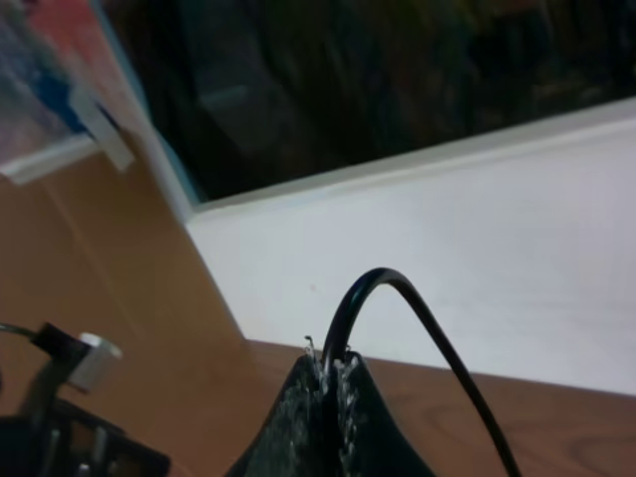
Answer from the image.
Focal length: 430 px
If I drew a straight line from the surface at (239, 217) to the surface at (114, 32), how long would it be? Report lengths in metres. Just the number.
0.507
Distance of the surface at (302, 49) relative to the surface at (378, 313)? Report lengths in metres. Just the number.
0.484
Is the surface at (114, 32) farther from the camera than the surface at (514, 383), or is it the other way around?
surface at (114, 32)
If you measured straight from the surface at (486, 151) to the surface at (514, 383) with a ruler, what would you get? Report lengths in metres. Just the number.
0.369
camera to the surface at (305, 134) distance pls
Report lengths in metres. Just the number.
0.806
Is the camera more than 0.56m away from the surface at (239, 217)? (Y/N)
Y
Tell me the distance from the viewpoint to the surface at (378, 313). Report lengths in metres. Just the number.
0.795
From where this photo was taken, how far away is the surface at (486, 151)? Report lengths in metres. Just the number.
0.536
